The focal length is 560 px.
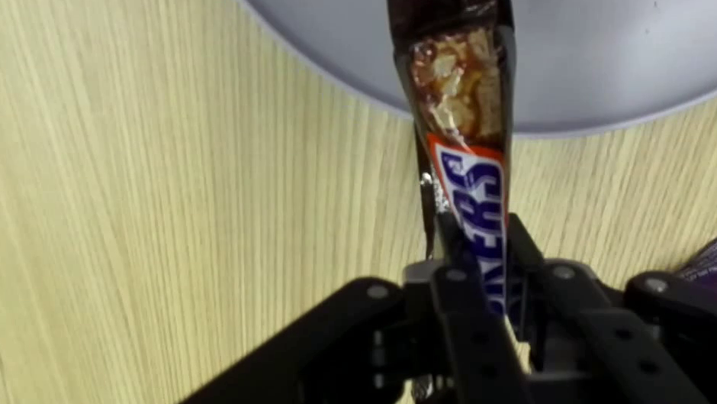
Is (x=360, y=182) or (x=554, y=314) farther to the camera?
(x=360, y=182)

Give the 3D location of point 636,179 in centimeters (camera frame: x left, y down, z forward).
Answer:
(-12.0, -1.0, 23.6)

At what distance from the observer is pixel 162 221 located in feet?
0.920

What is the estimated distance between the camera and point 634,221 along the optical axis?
9.69 inches

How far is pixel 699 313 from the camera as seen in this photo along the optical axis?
107 millimetres

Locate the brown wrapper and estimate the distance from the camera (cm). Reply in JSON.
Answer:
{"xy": [464, 127], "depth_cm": 13.9}

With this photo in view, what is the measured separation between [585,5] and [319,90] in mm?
108

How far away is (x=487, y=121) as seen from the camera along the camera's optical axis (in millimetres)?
138

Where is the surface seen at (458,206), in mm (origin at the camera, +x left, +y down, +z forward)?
(-27, 1, 147)

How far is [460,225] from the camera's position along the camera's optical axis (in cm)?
14.9

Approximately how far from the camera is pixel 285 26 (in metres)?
0.208

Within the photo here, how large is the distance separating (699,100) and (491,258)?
114 millimetres

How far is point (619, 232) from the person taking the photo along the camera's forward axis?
25.0cm

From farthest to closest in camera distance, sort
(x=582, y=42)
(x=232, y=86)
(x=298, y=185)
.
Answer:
1. (x=298, y=185)
2. (x=232, y=86)
3. (x=582, y=42)

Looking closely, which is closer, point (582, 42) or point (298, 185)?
point (582, 42)

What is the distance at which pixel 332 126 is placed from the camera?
0.242 m

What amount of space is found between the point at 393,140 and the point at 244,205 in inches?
3.16
